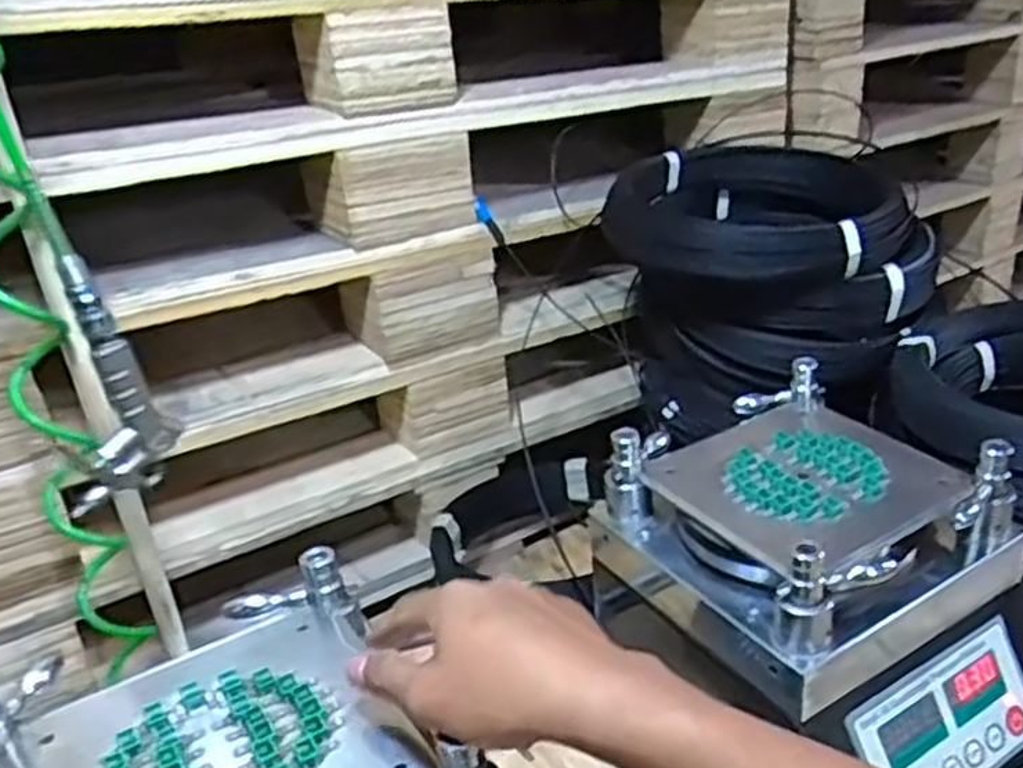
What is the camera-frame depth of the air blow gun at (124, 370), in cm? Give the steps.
Edges: (75, 251), (91, 511)
Physical span parallel to the image plane ≈ 18.3 cm
Span in pixels = √((91 - 75)² + (511 - 251)²) = 260 px
Focal length ≈ 940 px
Distance from the camera = focal length × physical span / span in pixels = 940 × 18.3 / 260 = 66.2 cm
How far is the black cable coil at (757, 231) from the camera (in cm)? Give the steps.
Edges: (603, 235), (916, 219)
Physical span parallel to the image plane ≈ 32.2 cm
Span in pixels = √((916 - 603)² + (235 - 219)²) = 313 px
Distance from the camera = focal length × physical span / span in pixels = 940 × 32.2 / 313 = 96.7 cm
